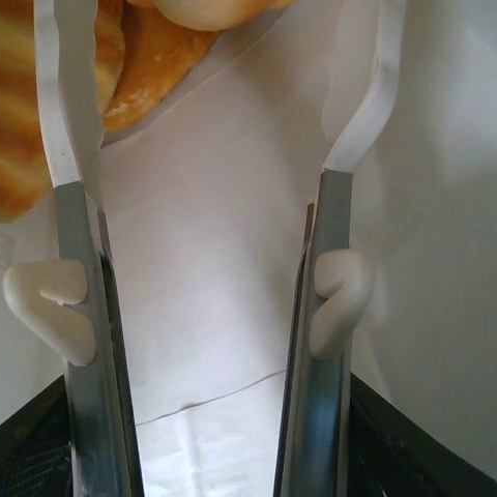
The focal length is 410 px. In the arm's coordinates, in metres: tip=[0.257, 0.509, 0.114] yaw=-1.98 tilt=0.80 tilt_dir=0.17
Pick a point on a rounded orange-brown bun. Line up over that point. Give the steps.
Rounded orange-brown bun: pixel (164, 49)
Where the gripper would land: (206, 384)
Offset right in the picture ≈ -0.066 m
Offset up in the picture ≈ 0.155 m
Picture right, in the arm's axes = (cos(yaw), sin(yaw)) = (cos(-1.98), sin(-1.98)) = (-0.398, -0.917)
Picture up, in the arm's axes = (-sin(yaw), cos(yaw)) = (0.917, -0.398)
Move = offset right × picture right + offset up × picture up = -0.066 × (-0.398, -0.917) + 0.155 × (0.917, -0.398) = (0.168, -0.001) m
Goal = tip + move = (0.257, 0.509) + (0.168, -0.001) = (0.425, 0.508) m
Distance to move = √(0.168² + (-0.001)²) = 0.168 m
Lined up to begin with (within 0.02 m)? 0.168 ≥ 0.02, so no
